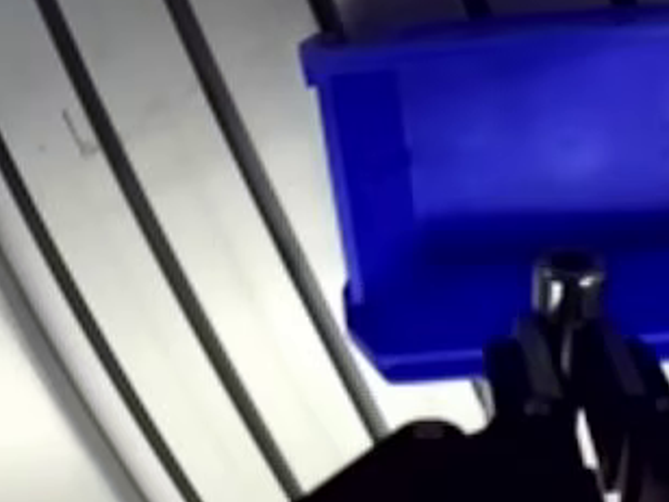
the point at (18, 350) depth from viewpoint	35.5 cm.
blue bin (x, y)	(630, 153)
